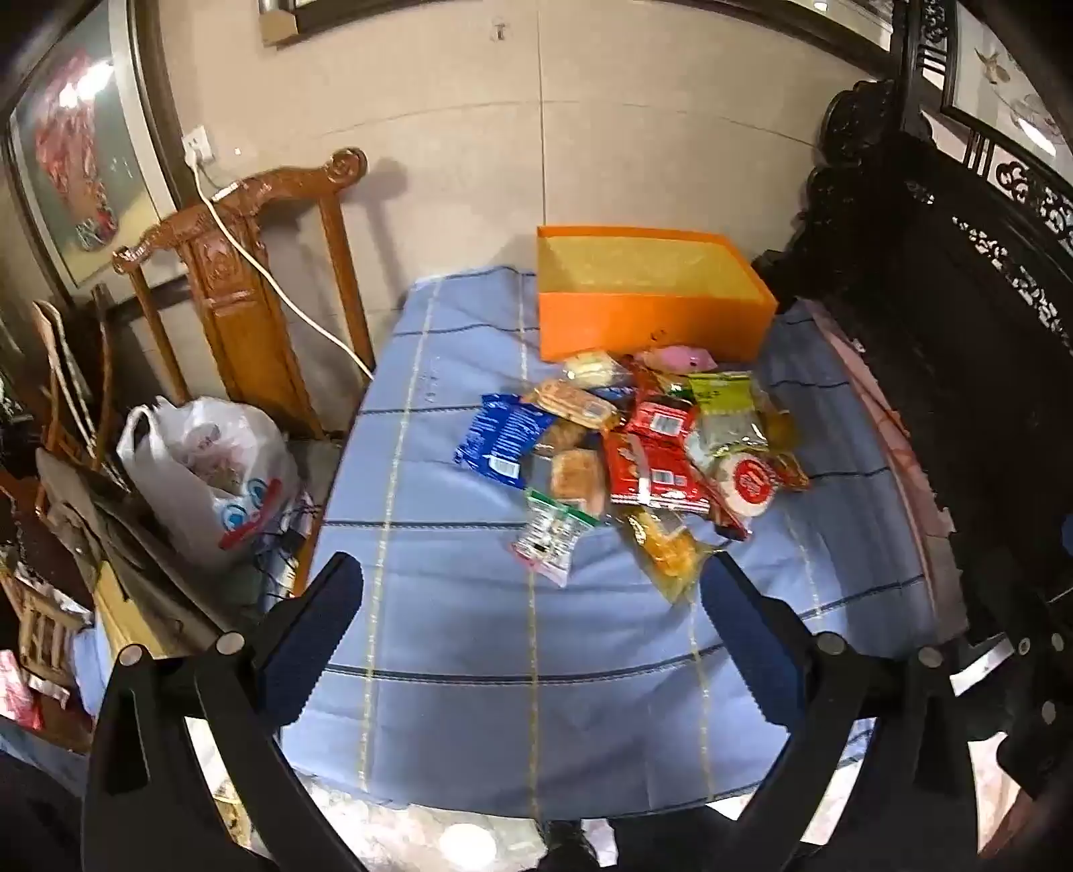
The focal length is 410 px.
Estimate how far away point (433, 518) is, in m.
0.44
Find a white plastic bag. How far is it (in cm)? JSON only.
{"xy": [214, 470], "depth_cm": 61.8}
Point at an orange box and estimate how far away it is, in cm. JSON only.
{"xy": [597, 307], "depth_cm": 50.3}
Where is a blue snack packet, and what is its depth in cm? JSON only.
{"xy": [504, 431], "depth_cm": 45.2}
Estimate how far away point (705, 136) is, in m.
0.49
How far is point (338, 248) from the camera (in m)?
0.54
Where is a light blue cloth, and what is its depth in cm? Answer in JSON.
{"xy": [620, 710], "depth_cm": 31.1}
